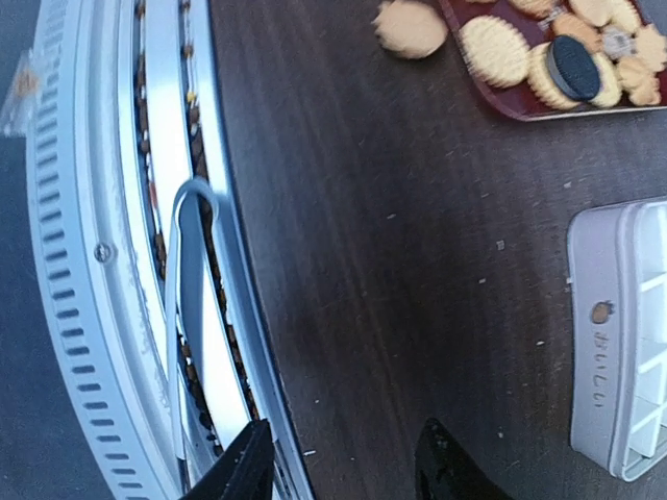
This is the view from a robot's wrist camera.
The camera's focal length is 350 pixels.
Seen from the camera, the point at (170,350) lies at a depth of 16.3 cm.
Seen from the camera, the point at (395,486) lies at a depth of 17.9 cm.
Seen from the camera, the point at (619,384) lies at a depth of 15.1 cm.
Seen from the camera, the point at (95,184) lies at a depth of 15.8 cm.
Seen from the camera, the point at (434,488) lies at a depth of 7.2 cm.
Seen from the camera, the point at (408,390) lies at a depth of 18.0 cm.
